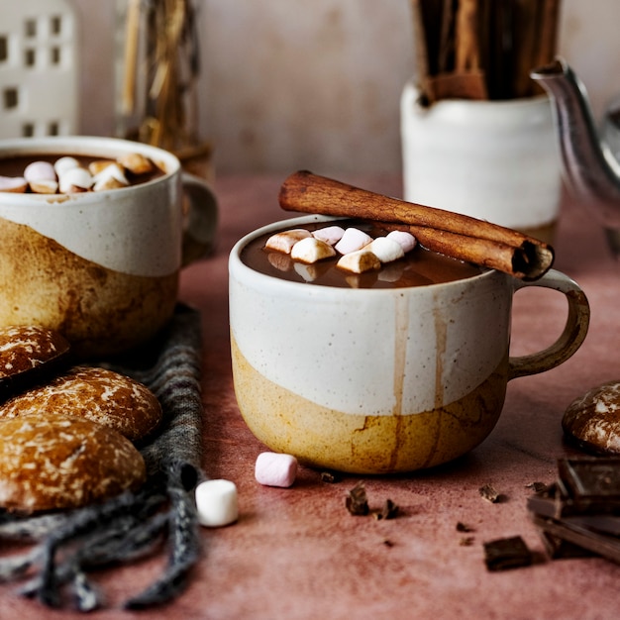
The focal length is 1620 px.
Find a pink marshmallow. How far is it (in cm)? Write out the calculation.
Position in the image: (275, 469)
Opposite edges: (255, 467), (296, 471)
Apparent size = √((296 − 255)² + (471 − 467)²) = 41 px
Physical size ≈ 1.3 cm
Distance from the camera = focal length × physical size / apparent size = 1620 × 1.3 / 41 = 51.4 cm
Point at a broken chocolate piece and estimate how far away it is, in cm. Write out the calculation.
Position in the image: (507, 554)
Opposite edges: (484, 555), (531, 552)
Apparent size = √((531 − 484)² + (555 − 552)²) = 47 px
Physical size ≈ 1.4 cm
Distance from the camera = focal length × physical size / apparent size = 1620 × 1.4 / 47 = 48.3 cm
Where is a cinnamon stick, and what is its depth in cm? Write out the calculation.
Position in the image: (421, 224)
Opposite edges: (282, 184), (552, 263)
Apparent size = √((552 − 282)² + (263 − 184)²) = 281 px
Physical size ≈ 9.3 cm
Distance from the camera = focal length × physical size / apparent size = 1620 × 9.3 / 281 = 53.6 cm
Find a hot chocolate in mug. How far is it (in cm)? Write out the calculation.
Position in the image: (380, 361)
Opposite edges: (235, 364), (576, 350)
Apparent size = √((576 − 235)² + (364 − 350)²) = 341 px
Physical size ≈ 10.8 cm
Distance from the camera = focal length × physical size / apparent size = 1620 × 10.8 / 341 = 51.3 cm
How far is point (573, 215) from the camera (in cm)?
85.9
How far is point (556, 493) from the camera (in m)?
0.486
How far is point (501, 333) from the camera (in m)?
0.524
